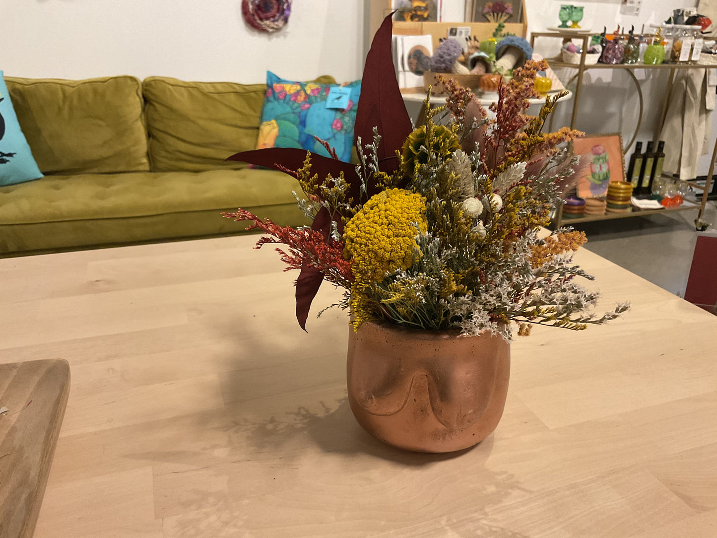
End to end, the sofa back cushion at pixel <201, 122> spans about 0.78 metres.
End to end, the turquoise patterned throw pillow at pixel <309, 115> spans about 0.38 metres.
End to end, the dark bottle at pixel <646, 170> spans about 0.28 metres.
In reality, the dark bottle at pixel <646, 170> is 0.06 metres wide.
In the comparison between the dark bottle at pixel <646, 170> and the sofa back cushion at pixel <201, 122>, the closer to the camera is the sofa back cushion.
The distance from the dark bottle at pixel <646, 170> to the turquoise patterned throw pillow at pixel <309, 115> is 1.89 metres.
